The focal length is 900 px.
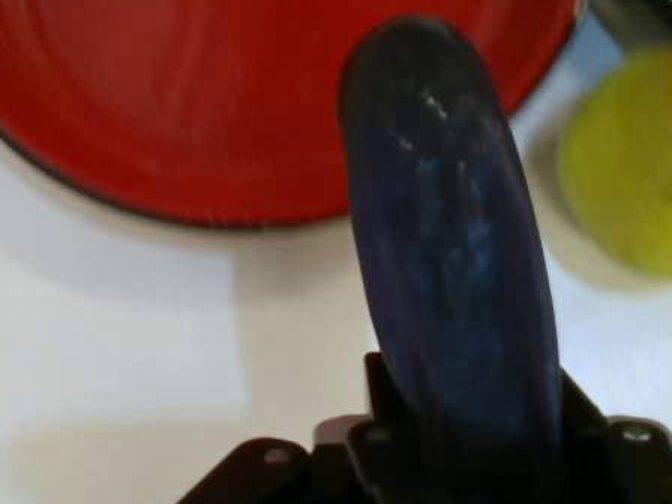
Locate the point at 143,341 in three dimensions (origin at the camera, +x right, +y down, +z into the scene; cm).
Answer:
(-7.1, 3.3, 33.2)

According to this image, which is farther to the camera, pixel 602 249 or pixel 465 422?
pixel 602 249

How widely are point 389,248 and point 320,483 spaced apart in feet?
0.132

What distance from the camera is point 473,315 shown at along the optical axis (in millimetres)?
147

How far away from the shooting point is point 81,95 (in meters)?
0.343

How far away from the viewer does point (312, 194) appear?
1.030 ft

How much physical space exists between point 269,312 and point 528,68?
0.126 meters

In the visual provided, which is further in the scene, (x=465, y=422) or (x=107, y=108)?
(x=107, y=108)

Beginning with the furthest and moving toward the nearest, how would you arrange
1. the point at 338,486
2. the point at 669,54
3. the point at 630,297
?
the point at 630,297 > the point at 669,54 > the point at 338,486

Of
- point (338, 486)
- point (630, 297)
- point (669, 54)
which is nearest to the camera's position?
point (338, 486)

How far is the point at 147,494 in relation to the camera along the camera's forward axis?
324 millimetres

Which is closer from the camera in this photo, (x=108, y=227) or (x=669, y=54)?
(x=669, y=54)

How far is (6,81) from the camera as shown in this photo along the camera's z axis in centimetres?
32.8

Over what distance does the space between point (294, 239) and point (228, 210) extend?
1.61 inches

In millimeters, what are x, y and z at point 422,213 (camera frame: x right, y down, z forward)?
(14, -6, 147)

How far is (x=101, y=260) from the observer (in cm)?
33.7

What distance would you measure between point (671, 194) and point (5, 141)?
218 mm

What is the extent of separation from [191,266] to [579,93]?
159mm

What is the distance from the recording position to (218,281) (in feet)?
1.100

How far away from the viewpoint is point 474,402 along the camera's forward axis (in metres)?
0.147

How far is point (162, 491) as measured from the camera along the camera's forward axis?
324 mm

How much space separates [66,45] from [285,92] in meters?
0.087

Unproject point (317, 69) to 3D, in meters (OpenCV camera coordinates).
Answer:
(-0.007, -0.070, 0.345)
